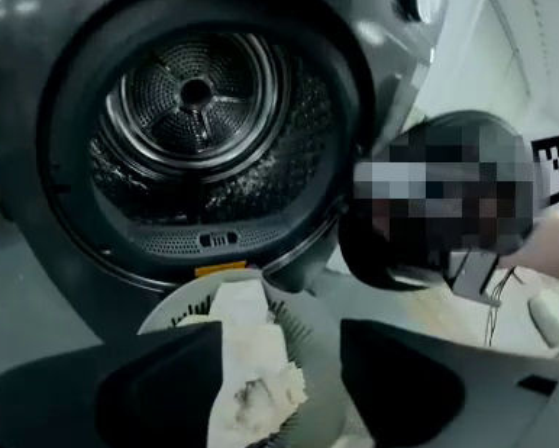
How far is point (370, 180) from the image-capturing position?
17.4cm

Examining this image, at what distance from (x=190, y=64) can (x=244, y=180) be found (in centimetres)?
40.2

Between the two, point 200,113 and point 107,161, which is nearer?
point 107,161

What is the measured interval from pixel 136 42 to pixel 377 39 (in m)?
0.266

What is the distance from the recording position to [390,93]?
27.5cm

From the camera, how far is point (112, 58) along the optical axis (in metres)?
0.139

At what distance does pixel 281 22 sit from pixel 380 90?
0.167 meters

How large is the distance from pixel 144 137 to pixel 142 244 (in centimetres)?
44.6

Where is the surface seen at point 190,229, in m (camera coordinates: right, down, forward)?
(-0.164, 0.011, 0.386)

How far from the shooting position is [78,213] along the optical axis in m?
0.223

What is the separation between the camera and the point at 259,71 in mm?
591

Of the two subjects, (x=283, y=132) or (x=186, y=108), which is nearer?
(x=186, y=108)

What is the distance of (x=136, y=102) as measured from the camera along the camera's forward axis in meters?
0.513

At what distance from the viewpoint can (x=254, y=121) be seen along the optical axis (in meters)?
0.698

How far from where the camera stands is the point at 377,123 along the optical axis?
0.308 metres

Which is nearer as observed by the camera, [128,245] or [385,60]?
[385,60]

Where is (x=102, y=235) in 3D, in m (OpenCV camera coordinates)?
(-0.253, 0.018, 0.262)

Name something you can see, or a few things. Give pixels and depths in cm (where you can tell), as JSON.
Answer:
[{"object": "clothes", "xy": [246, 355]}, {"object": "drum", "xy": [197, 103], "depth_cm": 59.5}]
